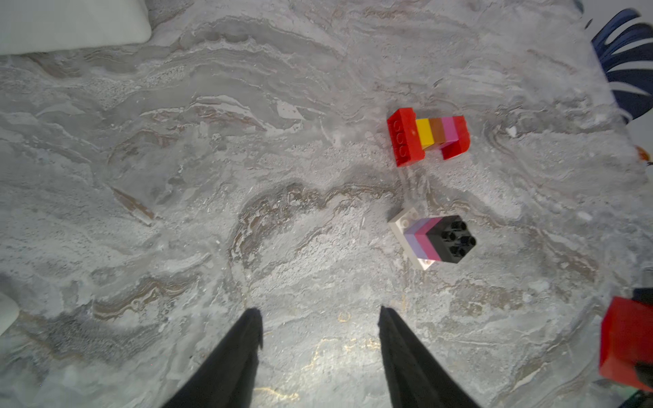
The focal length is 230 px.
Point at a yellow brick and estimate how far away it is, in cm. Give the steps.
Location: (422, 122)
Opposite edges: (421, 119), (428, 146)
Size in the image = √((428 - 421)² + (146 - 119)²) = 28 px
True size ≈ 3.4 cm
Depth = focal length × true size / size in the image = 230 × 3.4 / 28 = 27.9 cm
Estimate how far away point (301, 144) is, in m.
0.276
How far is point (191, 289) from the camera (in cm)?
22.4
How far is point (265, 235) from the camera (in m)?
0.249
